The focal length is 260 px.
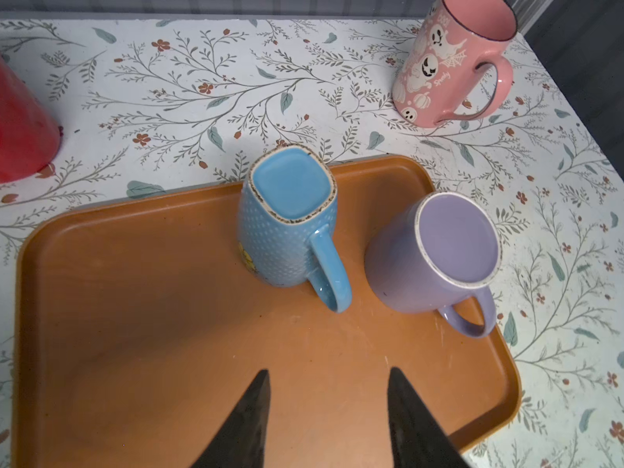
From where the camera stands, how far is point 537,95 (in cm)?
41.0

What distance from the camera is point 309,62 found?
13.83 inches

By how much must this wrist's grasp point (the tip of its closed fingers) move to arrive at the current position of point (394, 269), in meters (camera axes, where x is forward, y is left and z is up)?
(0.116, -0.062, 0.024)

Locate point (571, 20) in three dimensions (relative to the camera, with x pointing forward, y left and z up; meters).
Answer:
(0.434, -0.460, 0.353)

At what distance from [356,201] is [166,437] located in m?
0.247

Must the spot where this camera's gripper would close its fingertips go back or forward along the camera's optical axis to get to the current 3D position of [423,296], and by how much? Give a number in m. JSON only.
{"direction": "forward", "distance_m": 0.109}

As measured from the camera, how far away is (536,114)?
1.293 feet

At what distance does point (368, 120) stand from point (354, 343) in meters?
0.252

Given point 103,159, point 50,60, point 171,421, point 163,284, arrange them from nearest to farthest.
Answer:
point 171,421 < point 163,284 < point 103,159 < point 50,60

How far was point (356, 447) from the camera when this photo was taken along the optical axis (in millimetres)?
209

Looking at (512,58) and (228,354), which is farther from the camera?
(512,58)

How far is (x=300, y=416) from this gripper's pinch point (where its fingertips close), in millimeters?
146

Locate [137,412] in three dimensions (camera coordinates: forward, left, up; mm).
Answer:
(199, 125, -121)

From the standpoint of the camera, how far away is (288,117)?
1.035 ft

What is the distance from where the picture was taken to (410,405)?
0.073m

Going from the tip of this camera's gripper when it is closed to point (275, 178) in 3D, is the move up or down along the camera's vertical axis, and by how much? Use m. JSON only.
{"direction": "up", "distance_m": 0.083}

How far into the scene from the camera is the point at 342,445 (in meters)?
0.208

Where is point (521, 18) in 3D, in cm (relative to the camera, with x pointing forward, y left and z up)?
(49.0, -41.3, 39.6)

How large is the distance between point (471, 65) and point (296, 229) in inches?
9.87

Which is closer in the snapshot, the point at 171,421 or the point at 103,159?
the point at 171,421

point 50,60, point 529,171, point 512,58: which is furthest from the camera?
point 512,58

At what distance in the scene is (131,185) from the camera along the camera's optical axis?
0.850 feet

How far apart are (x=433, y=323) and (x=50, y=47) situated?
0.479 metres

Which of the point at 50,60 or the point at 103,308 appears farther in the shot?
the point at 50,60

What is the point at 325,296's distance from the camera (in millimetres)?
225

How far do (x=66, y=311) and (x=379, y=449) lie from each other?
26.7 cm

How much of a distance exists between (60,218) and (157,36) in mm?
231
